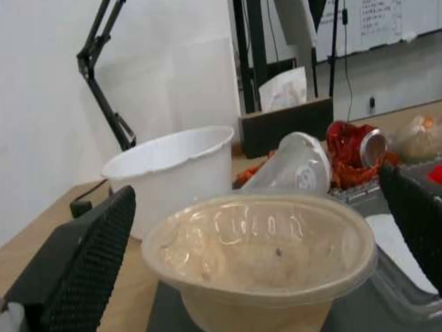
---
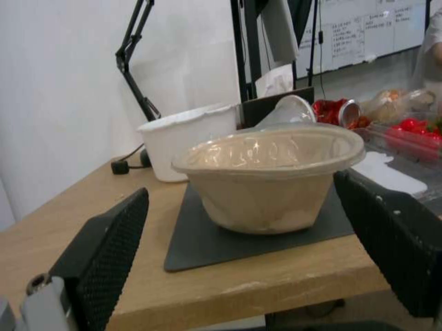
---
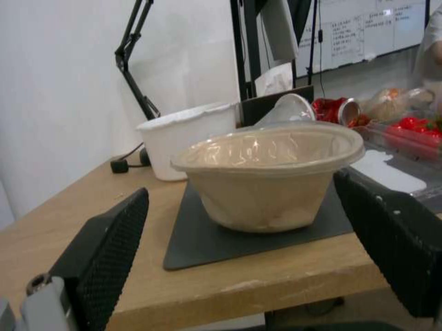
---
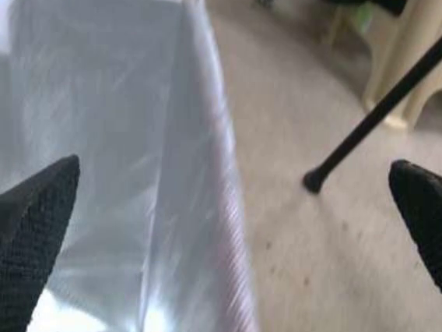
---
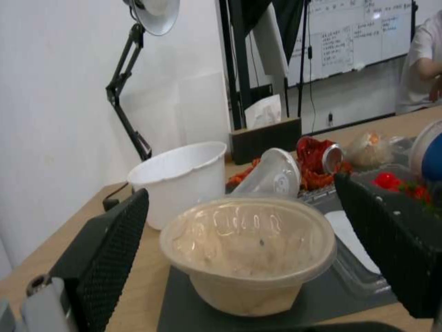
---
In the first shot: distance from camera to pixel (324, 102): 70.4 centimetres.
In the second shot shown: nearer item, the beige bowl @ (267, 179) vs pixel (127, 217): Pixel (127, 217).
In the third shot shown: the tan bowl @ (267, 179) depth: 18.7 centimetres.
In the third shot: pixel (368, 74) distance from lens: 277.6 centimetres.
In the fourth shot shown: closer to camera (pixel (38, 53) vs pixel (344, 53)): Pixel (38, 53).
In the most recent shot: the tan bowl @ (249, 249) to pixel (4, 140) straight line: 94.2 centimetres.
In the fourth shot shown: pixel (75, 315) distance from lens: 34.9 centimetres.
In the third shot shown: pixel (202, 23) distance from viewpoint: 73.6 centimetres.
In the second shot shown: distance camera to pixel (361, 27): 240.5 centimetres.
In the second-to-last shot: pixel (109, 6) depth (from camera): 21.5 centimetres.
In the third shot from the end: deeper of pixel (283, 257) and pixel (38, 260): Pixel (38, 260).
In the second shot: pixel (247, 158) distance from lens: 30.5 centimetres.
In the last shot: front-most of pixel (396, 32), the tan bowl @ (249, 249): The tan bowl @ (249, 249).
